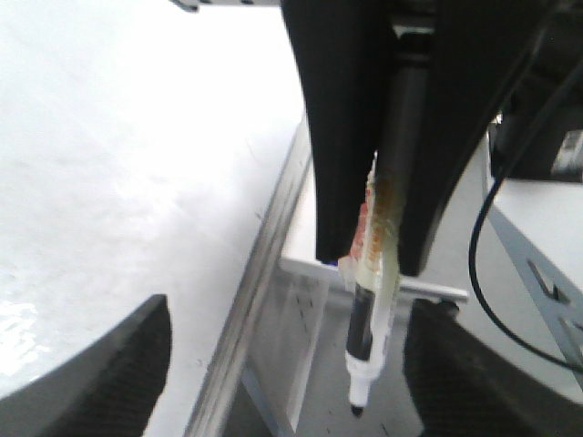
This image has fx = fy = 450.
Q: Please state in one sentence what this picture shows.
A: The picture shows a close view of a dark gripper holding a slender, marker-like object beside a large white surface with a metallic edge.
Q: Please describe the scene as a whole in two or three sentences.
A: A black gripper reaches in from the top and holds a mostly white, marker-like object with a dark band and a dark tip. A broad, pale surface bordered by a grey metallic edge occupies the left side. Grey and white surfaces appear in the blurred background, and a black cable curves down the right side.
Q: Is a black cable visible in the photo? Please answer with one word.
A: Yes
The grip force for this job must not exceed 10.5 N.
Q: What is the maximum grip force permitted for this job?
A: The maximum permitted grip force is 10.5 N.
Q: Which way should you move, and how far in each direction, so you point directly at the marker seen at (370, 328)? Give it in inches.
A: right by 1.1 inches, then down by 1.1 inches
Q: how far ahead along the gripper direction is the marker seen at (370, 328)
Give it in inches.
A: 1.5 inches
